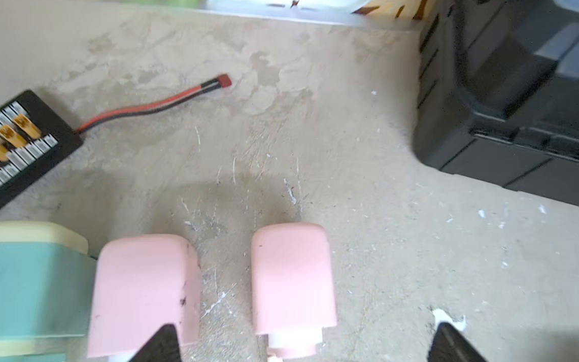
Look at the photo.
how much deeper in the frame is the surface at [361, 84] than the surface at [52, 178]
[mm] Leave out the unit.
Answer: 69
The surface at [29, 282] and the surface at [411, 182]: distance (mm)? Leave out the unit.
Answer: 311
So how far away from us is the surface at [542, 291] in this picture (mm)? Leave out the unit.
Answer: 317
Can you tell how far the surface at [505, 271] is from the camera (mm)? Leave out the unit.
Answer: 321
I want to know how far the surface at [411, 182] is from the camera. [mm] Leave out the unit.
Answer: 346
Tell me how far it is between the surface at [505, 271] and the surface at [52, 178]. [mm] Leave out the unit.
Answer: 423
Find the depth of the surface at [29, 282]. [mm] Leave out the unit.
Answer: 215
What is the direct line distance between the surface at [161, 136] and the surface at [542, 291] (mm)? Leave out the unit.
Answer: 391
